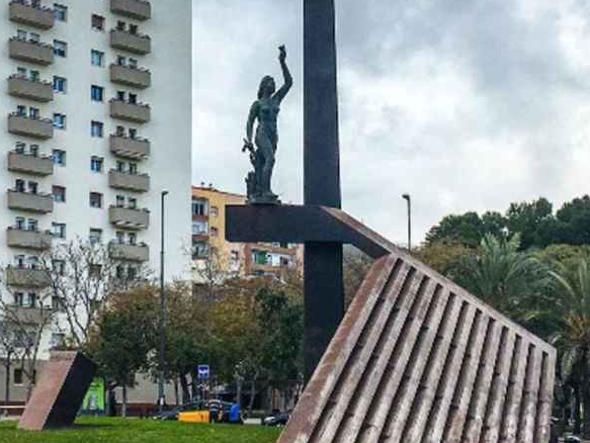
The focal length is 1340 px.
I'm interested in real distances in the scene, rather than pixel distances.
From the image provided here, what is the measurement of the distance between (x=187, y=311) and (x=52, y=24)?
19.0 m

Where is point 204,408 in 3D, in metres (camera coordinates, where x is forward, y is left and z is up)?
(53.19, 3.62, -7.45)

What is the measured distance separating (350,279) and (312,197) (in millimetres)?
36500

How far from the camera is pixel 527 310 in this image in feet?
161

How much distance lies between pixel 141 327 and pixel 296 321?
6.79 metres

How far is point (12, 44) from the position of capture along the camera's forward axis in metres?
68.6

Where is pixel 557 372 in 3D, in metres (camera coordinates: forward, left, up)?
(47.03, -9.26, -5.31)

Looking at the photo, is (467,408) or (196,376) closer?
(467,408)

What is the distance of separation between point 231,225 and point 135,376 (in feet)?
146

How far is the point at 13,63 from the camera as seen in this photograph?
69.2 meters

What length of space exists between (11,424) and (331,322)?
7.31 metres

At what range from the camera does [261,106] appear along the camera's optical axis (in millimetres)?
25991

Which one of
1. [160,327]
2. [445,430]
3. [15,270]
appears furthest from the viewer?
[15,270]

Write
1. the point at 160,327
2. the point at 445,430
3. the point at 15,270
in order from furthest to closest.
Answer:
the point at 15,270, the point at 160,327, the point at 445,430

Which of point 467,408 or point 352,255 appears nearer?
point 467,408

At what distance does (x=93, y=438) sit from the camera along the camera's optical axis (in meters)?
22.3

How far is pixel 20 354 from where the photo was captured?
6660cm

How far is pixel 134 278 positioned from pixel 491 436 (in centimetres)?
4430

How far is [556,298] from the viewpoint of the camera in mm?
46301

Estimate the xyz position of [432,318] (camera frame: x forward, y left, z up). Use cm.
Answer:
(2443, -251, -178)

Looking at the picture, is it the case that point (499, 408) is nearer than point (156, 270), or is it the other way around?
point (499, 408)

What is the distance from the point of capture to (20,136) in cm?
6931

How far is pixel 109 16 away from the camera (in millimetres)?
74152
